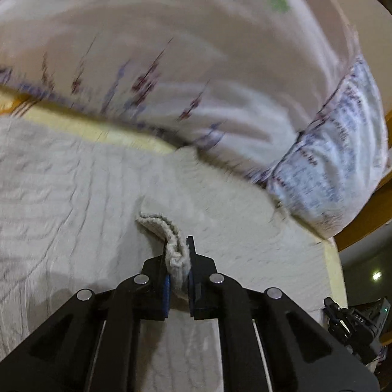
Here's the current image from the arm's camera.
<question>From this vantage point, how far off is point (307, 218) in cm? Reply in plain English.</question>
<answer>Point (307, 218) sits about 33.8 centimetres away.</answer>
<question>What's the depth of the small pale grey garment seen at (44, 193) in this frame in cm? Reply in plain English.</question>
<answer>I'd estimate 9.2 centimetres.</answer>
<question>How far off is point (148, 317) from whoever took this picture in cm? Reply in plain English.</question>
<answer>The depth is 6.4 centimetres.</answer>
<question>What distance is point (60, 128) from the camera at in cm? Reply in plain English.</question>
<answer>About 13.8 centimetres.</answer>
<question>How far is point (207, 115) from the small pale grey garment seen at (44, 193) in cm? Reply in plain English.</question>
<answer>Around 17.0 centimetres, point to point.</answer>
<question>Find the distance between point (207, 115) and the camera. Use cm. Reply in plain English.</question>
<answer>It's roughly 18.7 centimetres from the lens.</answer>
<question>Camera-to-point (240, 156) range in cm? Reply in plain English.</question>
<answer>22.7 centimetres, roughly.</answer>
